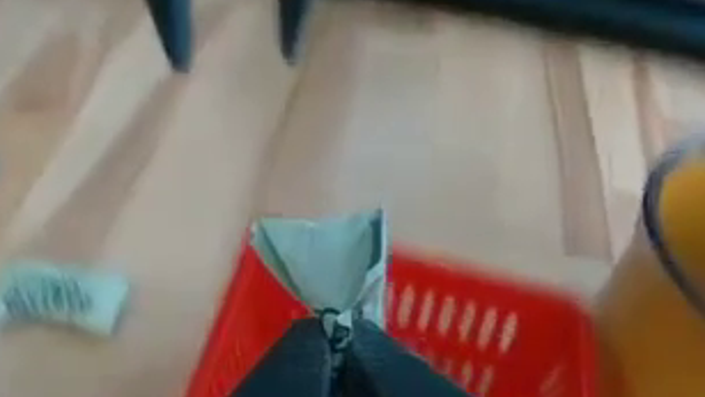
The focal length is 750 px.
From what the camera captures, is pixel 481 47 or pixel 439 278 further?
pixel 481 47

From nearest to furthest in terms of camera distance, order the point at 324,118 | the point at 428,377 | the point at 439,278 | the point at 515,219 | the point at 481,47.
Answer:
the point at 428,377 → the point at 439,278 → the point at 515,219 → the point at 324,118 → the point at 481,47

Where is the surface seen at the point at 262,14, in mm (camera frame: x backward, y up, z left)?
(-460, 112, 56)

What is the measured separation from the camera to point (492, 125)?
1.368 ft

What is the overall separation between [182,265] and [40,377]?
0.240ft

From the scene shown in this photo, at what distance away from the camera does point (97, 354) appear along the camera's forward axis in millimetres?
262

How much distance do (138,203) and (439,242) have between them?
0.14 metres

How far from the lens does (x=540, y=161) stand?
1.311 ft

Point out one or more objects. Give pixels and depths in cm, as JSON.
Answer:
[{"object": "basket", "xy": [469, 349], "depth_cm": 26.2}]

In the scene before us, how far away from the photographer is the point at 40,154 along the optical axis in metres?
0.33

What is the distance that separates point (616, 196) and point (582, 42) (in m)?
0.15

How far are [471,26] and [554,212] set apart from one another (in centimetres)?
17.2

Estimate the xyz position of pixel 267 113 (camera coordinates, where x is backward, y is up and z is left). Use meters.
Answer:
(-0.387, 0.044, 0.045)

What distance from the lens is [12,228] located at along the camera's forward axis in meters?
0.30

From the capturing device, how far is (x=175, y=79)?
1.298 feet

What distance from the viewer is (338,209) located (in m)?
0.34

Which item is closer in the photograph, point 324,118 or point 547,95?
point 324,118

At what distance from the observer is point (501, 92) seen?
44.2cm
